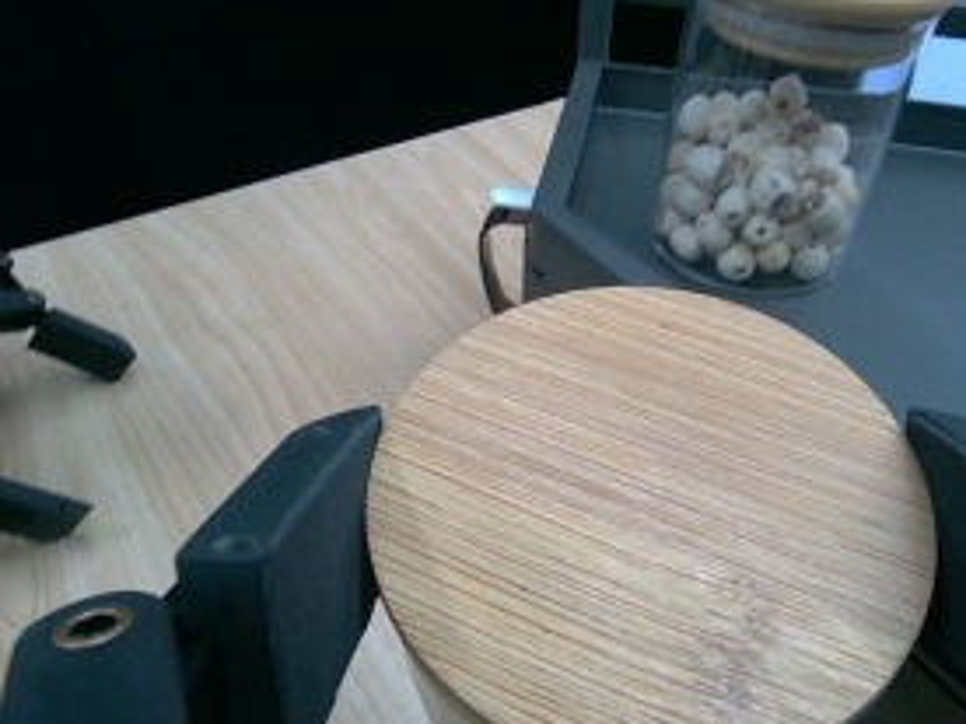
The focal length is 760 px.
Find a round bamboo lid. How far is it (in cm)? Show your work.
Pixel: (652, 522)
Edges: (369, 531), (932, 531)
Size in pixels = 932 − 369 = 563 px
Real size ≈ 6.4 cm
Distance from the camera = focal length × real size / size in pixels = 760 × 6.4 / 563 = 8.6 cm
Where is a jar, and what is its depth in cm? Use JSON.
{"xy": [799, 57], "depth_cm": 18.3}
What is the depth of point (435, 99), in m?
1.317
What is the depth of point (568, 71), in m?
1.447
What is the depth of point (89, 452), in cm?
34.1
